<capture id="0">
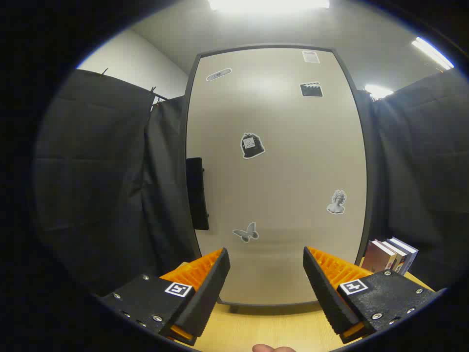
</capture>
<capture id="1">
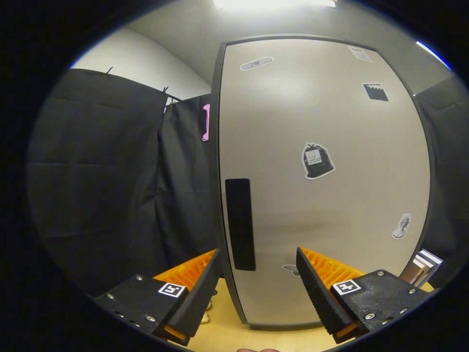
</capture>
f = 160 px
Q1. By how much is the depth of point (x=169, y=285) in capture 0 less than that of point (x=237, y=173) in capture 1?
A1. 158 mm

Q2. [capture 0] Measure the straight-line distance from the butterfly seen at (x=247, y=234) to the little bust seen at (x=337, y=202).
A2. 189 mm

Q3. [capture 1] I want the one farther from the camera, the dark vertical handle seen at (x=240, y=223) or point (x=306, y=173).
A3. the dark vertical handle seen at (x=240, y=223)

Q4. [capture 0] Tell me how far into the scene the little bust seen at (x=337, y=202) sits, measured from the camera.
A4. 247 mm

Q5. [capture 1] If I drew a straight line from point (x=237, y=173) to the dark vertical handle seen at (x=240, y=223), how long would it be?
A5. 82 mm

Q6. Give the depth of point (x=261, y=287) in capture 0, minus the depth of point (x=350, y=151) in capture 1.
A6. 138 mm

